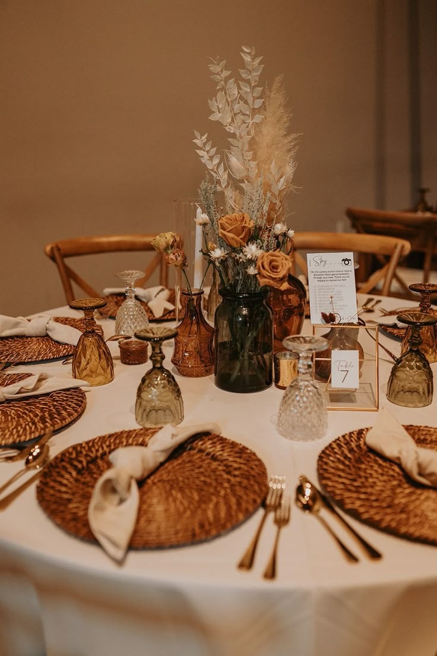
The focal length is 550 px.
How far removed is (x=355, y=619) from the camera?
65cm

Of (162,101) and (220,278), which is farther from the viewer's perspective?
(162,101)

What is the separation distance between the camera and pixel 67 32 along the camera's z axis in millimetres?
2699

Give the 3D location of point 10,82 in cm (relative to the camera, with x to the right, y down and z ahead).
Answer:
(-96, -114, 256)

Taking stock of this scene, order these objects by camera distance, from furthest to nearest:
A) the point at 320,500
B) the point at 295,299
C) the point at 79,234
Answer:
1. the point at 79,234
2. the point at 295,299
3. the point at 320,500

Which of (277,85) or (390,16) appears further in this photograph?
(390,16)

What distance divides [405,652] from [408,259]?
3.69m

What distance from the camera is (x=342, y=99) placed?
4.21 m

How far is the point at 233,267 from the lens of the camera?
1106 mm

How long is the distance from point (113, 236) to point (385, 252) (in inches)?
45.2

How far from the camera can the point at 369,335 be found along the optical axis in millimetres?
1378

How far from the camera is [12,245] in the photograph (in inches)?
108

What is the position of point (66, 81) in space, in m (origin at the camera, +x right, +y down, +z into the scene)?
(-0.75, -1.22, 2.74)

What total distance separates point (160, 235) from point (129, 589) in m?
0.80

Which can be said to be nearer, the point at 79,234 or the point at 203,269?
the point at 203,269

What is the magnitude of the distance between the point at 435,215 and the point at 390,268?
90 cm

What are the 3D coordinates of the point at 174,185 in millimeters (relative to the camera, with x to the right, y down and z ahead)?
(-263, -848, 3289)

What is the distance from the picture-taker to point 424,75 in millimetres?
4867

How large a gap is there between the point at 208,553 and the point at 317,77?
13.0 ft

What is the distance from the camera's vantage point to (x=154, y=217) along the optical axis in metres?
3.26

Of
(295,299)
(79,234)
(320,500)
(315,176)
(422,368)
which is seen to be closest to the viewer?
(320,500)

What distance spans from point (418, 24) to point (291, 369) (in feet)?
15.6

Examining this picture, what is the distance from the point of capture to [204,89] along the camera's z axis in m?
3.26
